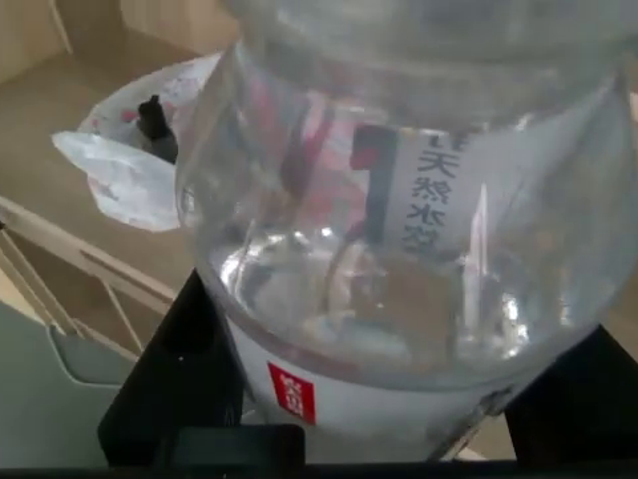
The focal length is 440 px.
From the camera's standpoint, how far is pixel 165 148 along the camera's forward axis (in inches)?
22.39

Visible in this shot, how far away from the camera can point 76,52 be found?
2.698 feet

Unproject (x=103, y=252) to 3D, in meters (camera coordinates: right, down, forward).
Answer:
(-0.284, 0.016, 0.565)

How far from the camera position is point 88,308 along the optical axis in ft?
3.628

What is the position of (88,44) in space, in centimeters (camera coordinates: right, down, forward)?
(-45.2, -38.2, 83.8)

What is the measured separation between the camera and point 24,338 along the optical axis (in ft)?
3.789

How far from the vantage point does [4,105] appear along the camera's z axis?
0.718m

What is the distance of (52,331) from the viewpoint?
1.170 meters

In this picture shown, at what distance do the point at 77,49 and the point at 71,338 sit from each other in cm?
74.9

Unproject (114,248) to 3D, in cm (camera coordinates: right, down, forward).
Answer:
(-27.0, 1.1, 57.1)

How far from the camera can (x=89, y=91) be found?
76.1 cm

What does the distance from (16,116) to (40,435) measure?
0.761 meters

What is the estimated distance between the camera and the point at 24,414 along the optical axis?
104.7 cm

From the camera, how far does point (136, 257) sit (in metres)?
0.566

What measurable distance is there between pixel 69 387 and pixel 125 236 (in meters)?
0.737
